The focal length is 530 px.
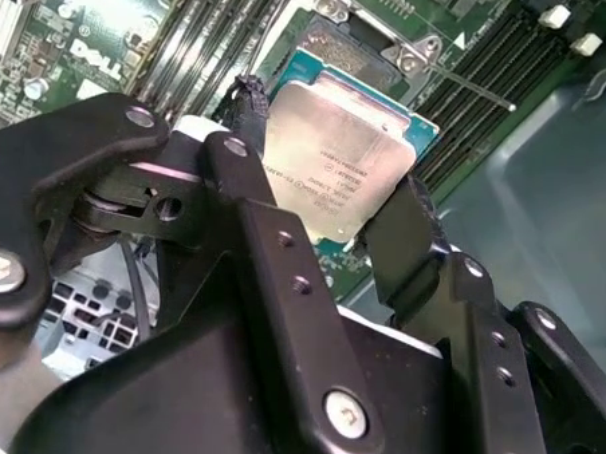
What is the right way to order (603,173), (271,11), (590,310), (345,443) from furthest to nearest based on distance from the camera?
(271,11) → (603,173) → (590,310) → (345,443)

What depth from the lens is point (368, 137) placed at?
0.478ft

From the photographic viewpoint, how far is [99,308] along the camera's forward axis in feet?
1.139

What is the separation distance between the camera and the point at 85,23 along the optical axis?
0.241 m

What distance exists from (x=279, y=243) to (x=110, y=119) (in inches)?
1.64

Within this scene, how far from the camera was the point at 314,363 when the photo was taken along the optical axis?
2.67 inches

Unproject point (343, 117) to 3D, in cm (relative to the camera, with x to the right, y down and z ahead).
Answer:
(1.1, -3.0, 14.2)

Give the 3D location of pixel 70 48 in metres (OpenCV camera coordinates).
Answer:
(-0.113, -0.087, 0.249)

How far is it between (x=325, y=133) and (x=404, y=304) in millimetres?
50

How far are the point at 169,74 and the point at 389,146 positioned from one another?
14.6cm

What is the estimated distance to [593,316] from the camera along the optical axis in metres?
0.186

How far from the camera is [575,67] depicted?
25.0cm

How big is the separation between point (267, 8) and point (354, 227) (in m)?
0.126

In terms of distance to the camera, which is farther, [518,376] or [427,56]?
[427,56]

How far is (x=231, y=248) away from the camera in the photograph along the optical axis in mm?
88

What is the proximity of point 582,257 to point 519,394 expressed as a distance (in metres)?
0.136

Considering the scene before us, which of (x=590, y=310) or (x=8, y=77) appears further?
(x=8, y=77)

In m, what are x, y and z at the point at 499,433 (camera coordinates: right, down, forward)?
(0.027, 0.029, 0.077)

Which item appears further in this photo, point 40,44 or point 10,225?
point 40,44

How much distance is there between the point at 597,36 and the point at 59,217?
9.80 inches

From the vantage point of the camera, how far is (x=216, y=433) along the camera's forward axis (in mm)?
62

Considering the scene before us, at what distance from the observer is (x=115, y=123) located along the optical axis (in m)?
0.099

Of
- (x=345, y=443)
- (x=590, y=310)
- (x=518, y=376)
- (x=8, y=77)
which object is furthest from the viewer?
(x=8, y=77)
